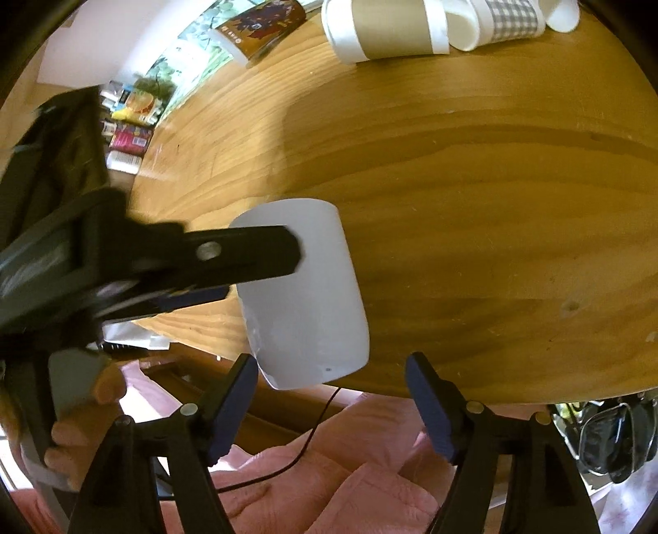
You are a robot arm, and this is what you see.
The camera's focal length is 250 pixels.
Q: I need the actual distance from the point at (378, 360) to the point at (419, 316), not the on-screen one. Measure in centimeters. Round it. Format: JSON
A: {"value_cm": 4}
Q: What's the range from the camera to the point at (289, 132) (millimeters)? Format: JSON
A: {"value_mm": 184}
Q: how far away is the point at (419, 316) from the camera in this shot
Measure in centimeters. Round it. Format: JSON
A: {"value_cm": 14}
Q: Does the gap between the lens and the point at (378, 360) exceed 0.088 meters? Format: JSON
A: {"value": true}
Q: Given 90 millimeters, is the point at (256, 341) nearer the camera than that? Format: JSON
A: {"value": false}
